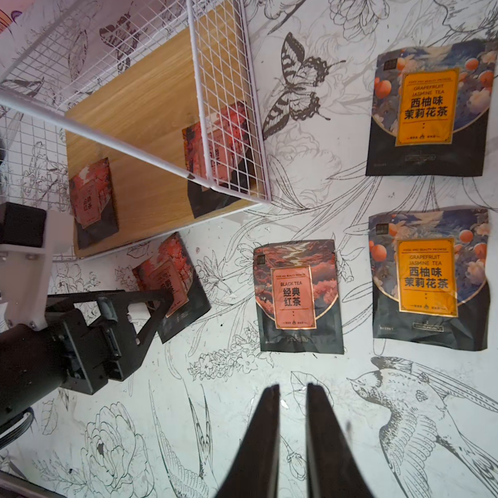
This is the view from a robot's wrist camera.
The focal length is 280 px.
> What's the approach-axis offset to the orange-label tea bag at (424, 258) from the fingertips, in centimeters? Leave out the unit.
11.2
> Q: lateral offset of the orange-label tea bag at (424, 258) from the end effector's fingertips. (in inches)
right: 3.7
